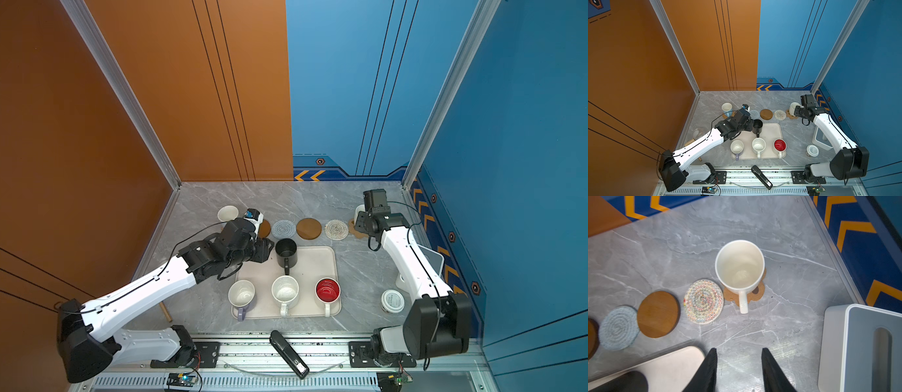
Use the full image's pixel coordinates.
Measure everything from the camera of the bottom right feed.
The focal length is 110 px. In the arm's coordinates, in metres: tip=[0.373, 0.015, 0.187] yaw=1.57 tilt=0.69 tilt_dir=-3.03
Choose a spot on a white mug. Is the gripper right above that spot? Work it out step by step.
White mug: at (739, 263)
Where the gripper would land: (747, 329)
Error right in the picture ≈ -0.013 m
Error up in the picture ≈ 0.134 m
Picture right, in the arm's axes = (cos(yaw), sin(yaw)) = (cos(1.57), sin(1.57)) = (0.001, 1.000)
Picture up, in the arm's axes = (-sin(yaw), cos(yaw)) = (-1.000, 0.001)
Move = error right * picture right + error up * picture up = -0.013 * (0.001, 1.000) + 0.134 * (-1.000, 0.001) = (-0.134, -0.013) m
Target = tip + move = (0.373, 0.015) + (-0.134, -0.013) = (0.239, 0.002) m
Length of the move = sqrt((-0.134)^2 + (-0.013)^2) = 0.135 m
Lined up (within 0.02 m)? 0.135 >= 0.02, so no
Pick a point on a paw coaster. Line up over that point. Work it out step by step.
Paw coaster: at (730, 296)
Where the gripper would land: (747, 329)
Error right in the picture ≈ -0.039 m
Error up in the picture ≈ 0.075 m
Picture right, in the arm's axes = (cos(yaw), sin(yaw)) = (cos(1.57), sin(1.57)) = (0.001, 1.000)
Picture up, in the arm's axes = (-sin(yaw), cos(yaw)) = (-1.000, 0.001)
Move = error right * picture right + error up * picture up = -0.039 * (0.001, 1.000) + 0.075 * (-1.000, 0.001) = (-0.075, -0.039) m
Target = tip + move = (0.373, 0.015) + (-0.075, -0.039) = (0.298, -0.024) m
Length of the move = sqrt((-0.075)^2 + (-0.039)^2) = 0.085 m
Lined up already (within 0.02 m)? 0.085 >= 0.02, so no
